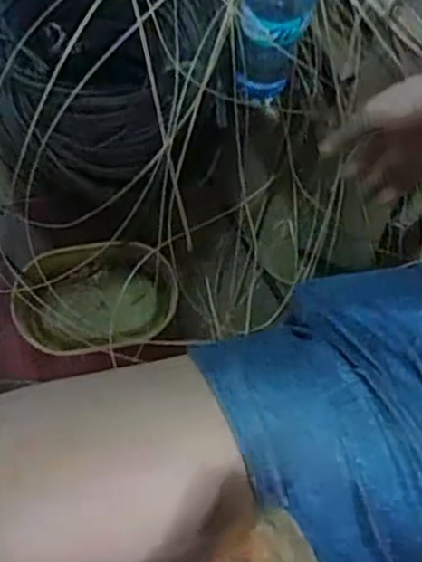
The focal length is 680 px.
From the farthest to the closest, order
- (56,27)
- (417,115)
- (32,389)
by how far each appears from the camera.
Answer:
1. (56,27)
2. (417,115)
3. (32,389)

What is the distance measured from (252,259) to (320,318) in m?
0.441

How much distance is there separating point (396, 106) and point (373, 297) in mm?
234

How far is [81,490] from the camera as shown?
1.076 ft

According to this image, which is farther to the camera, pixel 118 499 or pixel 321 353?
pixel 321 353

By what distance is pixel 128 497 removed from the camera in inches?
13.10

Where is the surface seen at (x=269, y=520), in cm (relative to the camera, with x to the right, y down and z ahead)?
(2.7, 11.2, 31.7)

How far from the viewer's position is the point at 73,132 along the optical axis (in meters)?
0.716

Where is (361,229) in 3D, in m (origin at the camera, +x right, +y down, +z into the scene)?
(0.173, -0.059, 0.800)

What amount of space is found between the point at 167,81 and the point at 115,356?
1.000 feet

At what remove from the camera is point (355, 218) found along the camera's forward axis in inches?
31.30

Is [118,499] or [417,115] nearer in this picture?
[118,499]

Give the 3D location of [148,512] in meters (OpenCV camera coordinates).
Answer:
(-0.032, 0.117, 0.337)

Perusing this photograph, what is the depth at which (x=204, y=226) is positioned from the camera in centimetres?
84.5

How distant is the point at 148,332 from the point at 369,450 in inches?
18.27

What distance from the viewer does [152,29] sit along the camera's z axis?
2.355 ft

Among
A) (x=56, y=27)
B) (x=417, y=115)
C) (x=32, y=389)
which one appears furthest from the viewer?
(x=56, y=27)

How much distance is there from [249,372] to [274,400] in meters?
0.022

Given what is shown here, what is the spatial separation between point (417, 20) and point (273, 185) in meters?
0.242

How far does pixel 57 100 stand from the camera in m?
0.722

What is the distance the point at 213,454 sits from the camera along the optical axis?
347mm

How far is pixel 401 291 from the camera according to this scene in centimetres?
42.4
